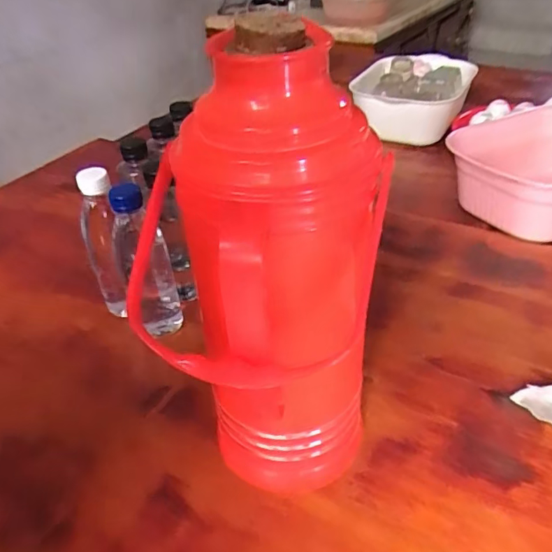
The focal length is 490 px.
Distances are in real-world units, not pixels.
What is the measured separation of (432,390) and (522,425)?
0.09 metres

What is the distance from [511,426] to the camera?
1.536 ft

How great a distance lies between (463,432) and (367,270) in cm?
25.3

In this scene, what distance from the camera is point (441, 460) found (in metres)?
0.45

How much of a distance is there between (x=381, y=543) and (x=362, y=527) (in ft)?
0.06

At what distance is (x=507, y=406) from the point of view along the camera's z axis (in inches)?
19.17

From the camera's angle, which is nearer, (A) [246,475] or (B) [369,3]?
(A) [246,475]

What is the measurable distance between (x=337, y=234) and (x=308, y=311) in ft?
0.18

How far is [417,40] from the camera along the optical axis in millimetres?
2476

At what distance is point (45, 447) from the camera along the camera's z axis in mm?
471

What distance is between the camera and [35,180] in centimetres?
93.7

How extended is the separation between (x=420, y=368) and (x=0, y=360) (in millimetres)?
474

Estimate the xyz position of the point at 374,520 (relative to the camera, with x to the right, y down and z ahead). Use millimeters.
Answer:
(81, 201, 406)

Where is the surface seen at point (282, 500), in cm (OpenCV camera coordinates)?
(0.6, 19.0, 41.8)

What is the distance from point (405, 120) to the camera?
3.320ft

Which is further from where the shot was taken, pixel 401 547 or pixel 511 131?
pixel 511 131

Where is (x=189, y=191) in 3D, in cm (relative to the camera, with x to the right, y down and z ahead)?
(-4.9, -4.8, 27.9)

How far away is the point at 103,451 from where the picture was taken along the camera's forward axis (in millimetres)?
467

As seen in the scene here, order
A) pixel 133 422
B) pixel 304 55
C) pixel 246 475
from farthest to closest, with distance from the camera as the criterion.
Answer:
pixel 133 422 → pixel 246 475 → pixel 304 55

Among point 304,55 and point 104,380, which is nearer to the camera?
point 304,55

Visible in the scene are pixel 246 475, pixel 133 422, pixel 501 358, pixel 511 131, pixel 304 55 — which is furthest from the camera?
pixel 511 131

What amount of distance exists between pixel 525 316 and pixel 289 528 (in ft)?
1.25

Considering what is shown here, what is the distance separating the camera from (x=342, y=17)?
2.46 metres
